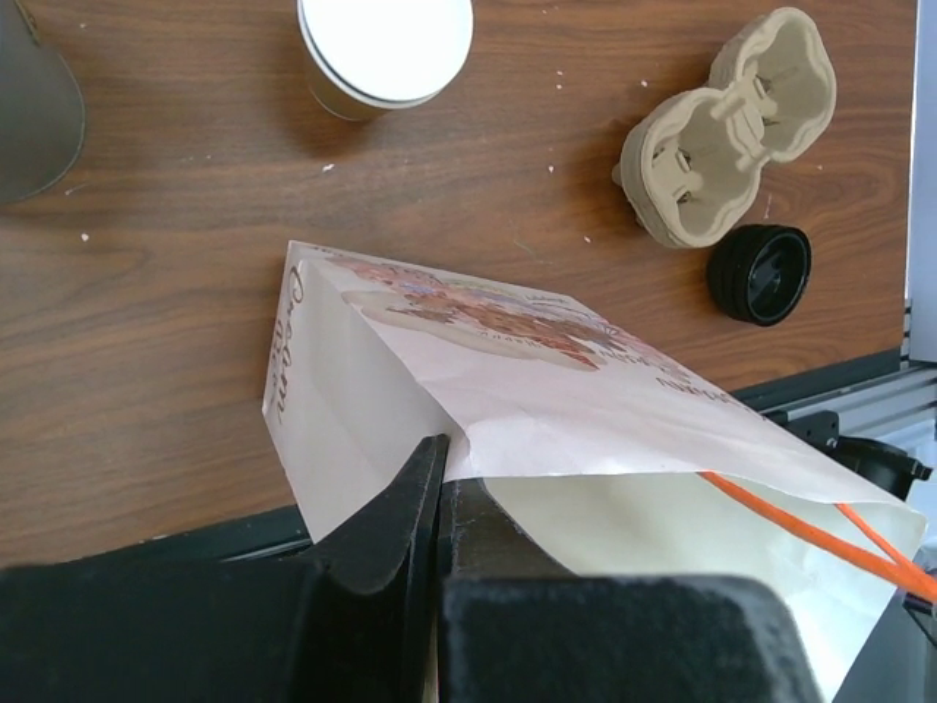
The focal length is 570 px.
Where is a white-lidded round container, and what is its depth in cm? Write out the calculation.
Pixel: (384, 51)
Edge pixels: (309, 60), (466, 60)
Apparent span = 466 - 309 = 157 px
True span ~ 8.2 cm
Distance = focal length * true span / apparent span = 570 * 8.2 / 157 = 29.8 cm
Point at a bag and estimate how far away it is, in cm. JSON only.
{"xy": [483, 381], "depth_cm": 16.4}
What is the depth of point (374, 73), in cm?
28.9
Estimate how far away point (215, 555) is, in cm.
38.9
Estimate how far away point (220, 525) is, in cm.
38.7
